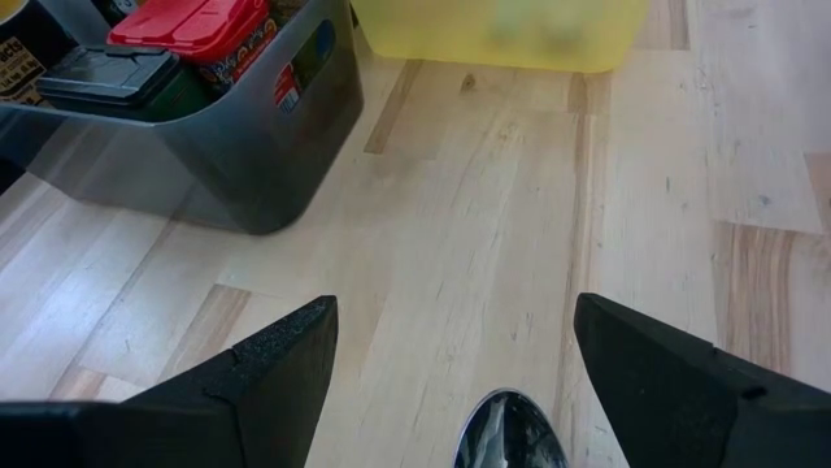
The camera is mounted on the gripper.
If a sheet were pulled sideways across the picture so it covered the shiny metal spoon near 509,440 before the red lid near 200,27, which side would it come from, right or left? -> right
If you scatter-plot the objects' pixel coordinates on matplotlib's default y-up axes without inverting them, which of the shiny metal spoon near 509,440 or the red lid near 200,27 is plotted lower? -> the red lid
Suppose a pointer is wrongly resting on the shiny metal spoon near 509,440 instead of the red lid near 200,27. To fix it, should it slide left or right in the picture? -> left
